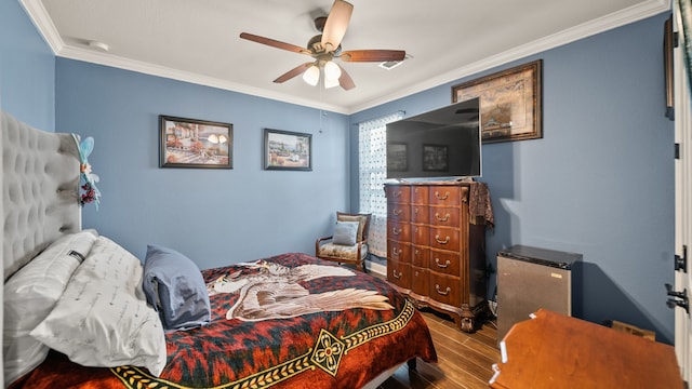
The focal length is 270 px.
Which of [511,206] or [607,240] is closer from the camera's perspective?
[607,240]

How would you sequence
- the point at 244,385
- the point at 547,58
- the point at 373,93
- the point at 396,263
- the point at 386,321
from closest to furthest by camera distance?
the point at 244,385, the point at 386,321, the point at 547,58, the point at 396,263, the point at 373,93

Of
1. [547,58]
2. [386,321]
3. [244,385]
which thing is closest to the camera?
[244,385]

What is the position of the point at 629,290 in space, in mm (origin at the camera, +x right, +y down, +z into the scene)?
(2244, 757, 2164)

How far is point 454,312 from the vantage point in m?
2.69

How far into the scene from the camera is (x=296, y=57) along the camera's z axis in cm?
284

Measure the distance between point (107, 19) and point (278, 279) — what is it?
2480mm

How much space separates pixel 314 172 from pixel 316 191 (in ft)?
1.03

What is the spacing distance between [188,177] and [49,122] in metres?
1.22

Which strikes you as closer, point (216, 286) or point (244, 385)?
point (244, 385)

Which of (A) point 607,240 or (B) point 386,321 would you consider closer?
(B) point 386,321

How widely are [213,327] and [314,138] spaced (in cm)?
337

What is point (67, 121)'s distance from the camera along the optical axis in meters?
2.66

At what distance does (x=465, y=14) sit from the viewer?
2.15m

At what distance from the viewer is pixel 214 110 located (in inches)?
136

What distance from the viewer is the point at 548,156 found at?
2564 mm

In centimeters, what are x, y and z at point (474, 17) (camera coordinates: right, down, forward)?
(102, -141, 219)

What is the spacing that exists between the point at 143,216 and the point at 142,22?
6.27 ft

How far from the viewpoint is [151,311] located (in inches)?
48.0

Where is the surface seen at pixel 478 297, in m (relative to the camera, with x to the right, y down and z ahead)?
(1.35, 1.06, 2.80)

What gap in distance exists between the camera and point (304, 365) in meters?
1.37

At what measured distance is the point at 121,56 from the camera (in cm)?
280

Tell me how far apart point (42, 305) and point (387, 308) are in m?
1.63
